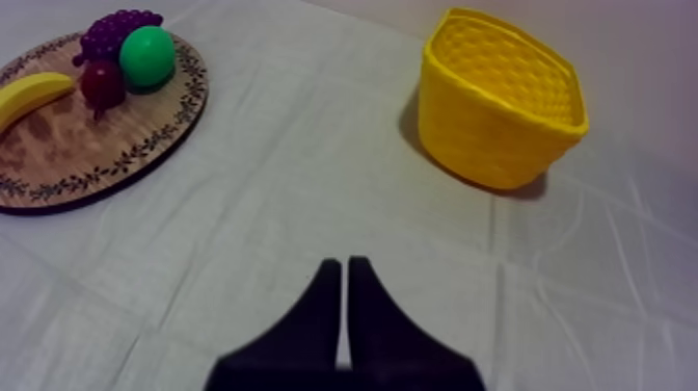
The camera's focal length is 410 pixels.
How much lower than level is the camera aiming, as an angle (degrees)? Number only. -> 48
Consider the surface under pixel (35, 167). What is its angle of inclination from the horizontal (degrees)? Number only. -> 6
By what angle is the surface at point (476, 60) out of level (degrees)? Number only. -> 86
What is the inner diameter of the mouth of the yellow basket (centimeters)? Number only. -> 21.2
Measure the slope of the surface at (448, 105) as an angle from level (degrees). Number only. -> 77
